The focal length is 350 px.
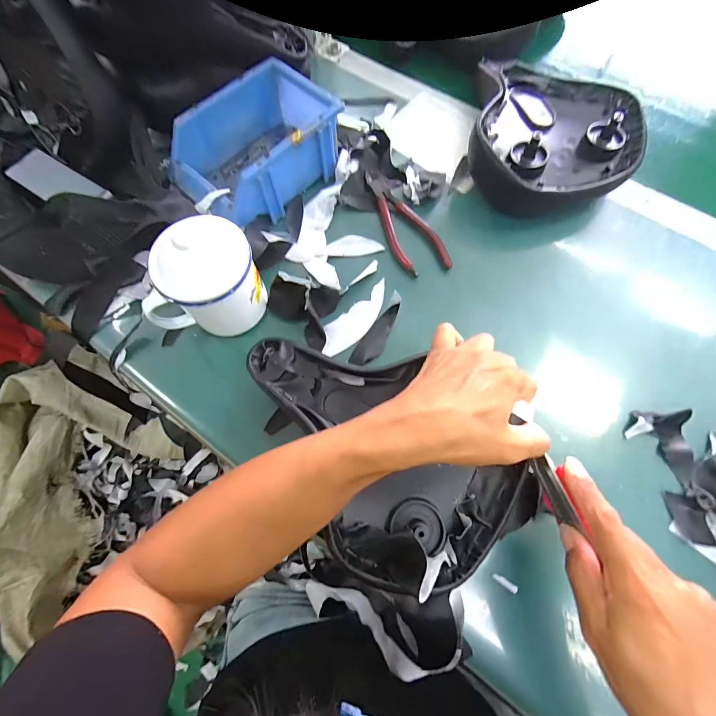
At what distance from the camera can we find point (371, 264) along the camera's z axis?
39.7 cm

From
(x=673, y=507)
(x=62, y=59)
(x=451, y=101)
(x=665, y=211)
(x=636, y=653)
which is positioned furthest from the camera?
(x=451, y=101)

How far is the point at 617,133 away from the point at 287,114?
39.0 centimetres

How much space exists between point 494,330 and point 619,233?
0.195 metres

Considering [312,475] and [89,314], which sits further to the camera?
[89,314]

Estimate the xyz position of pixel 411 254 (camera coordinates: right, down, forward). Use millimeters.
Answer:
(61, -118, 400)

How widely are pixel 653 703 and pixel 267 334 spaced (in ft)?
1.216

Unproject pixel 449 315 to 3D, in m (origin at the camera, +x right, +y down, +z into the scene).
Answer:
(0.101, -0.048, 0.389)

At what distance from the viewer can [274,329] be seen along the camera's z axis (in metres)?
0.377

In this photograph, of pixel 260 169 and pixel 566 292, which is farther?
pixel 566 292

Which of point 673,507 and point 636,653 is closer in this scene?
point 636,653

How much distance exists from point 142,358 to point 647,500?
1.653 feet

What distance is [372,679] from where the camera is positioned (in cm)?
34.5

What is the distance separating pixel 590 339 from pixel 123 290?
513 millimetres

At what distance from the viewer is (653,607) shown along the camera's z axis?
0.609 ft

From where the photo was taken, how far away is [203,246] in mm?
305

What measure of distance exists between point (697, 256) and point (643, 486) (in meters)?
0.271

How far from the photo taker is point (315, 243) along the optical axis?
0.409 meters

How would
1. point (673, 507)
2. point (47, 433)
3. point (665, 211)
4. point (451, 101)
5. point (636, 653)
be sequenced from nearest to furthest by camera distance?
point (636, 653), point (673, 507), point (665, 211), point (451, 101), point (47, 433)

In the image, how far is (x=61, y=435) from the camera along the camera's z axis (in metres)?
0.697

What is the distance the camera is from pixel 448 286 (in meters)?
0.394

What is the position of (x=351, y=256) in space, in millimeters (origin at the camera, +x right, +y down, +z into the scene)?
(-8, -116, 401)

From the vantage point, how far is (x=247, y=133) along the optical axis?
44.8cm
